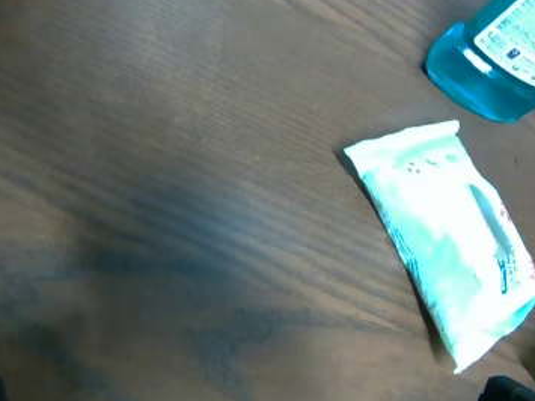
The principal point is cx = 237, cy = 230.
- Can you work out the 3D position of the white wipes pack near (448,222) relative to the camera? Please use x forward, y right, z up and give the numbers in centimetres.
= (23.8, 10.2, 0.4)
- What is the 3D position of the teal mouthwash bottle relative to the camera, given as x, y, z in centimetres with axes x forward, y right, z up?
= (28.4, 15.6, 10.2)
